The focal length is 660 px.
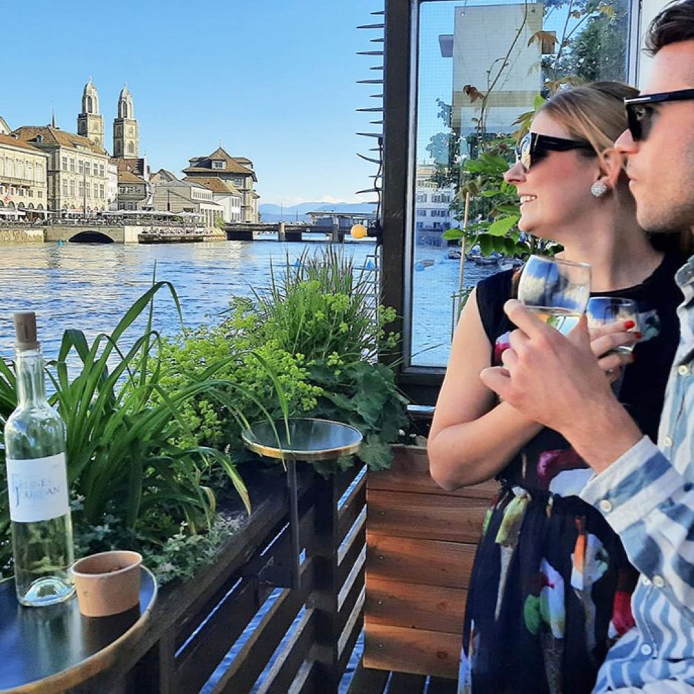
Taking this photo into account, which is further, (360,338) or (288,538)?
(360,338)

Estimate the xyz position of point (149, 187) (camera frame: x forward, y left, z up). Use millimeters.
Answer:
(6906, 2060, 1669)

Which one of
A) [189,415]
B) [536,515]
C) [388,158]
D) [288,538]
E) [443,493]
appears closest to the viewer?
[536,515]

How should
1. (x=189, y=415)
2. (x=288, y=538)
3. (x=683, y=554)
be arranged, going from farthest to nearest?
(x=288, y=538) → (x=189, y=415) → (x=683, y=554)

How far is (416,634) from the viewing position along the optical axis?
2.26 meters

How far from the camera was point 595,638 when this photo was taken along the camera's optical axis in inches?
39.2

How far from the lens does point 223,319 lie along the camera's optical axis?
2211mm

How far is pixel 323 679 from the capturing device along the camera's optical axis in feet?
6.45

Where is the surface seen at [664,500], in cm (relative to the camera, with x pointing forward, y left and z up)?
(63, -30, -15)

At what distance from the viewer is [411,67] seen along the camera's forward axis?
2621mm

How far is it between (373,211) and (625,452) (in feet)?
7.29

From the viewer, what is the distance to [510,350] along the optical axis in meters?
0.73

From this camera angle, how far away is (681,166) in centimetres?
74

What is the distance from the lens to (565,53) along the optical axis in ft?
8.70

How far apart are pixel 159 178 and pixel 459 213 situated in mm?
4715

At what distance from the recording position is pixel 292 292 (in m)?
2.35

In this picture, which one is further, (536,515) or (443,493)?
(443,493)

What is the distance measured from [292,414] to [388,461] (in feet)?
1.37

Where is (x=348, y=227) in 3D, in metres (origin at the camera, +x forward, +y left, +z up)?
(2.78, -0.01, 0.50)

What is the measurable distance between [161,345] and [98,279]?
232cm

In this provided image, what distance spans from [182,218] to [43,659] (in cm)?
694

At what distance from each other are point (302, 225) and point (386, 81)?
88cm

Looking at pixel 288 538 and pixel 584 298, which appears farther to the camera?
pixel 288 538
